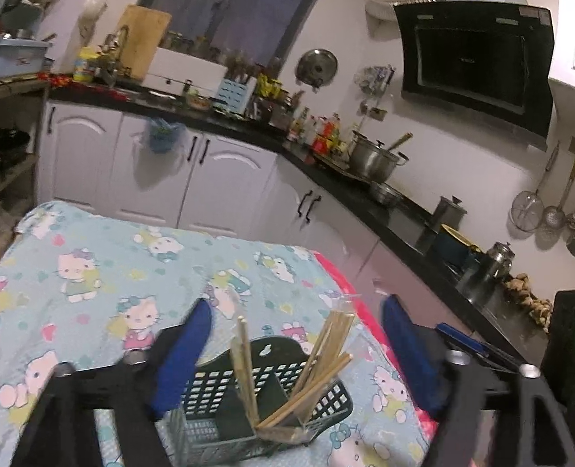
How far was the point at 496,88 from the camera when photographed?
77.7 cm

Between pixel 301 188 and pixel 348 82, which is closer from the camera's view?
pixel 301 188

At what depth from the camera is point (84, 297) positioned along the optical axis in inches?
13.04

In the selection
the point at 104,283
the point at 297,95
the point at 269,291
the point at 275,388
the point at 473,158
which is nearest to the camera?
the point at 275,388

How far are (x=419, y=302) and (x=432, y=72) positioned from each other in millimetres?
1155

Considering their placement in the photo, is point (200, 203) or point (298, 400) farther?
point (200, 203)

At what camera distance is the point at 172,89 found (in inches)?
57.12

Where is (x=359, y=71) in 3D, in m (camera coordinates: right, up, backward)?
(0.528, 1.202, -1.736)

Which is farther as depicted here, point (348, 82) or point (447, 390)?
point (348, 82)

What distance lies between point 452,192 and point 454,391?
4.209ft

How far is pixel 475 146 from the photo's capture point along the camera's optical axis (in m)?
1.003

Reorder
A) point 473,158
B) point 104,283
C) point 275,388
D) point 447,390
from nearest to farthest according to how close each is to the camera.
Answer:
point 447,390, point 275,388, point 104,283, point 473,158

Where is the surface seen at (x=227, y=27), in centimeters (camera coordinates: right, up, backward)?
(-41.6, 139.1, -144.8)

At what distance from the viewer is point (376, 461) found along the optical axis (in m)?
0.276

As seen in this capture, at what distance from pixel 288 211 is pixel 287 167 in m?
0.234

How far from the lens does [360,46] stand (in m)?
1.689

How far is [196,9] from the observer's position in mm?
1312

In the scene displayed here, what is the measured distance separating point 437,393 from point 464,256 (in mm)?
742

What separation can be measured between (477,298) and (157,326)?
0.665 meters

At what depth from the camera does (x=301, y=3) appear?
4.902 ft

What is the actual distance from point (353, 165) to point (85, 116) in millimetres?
1274

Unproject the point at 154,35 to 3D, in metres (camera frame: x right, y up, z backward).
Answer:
(-0.813, 1.201, -1.197)

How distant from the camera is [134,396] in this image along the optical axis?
60 mm
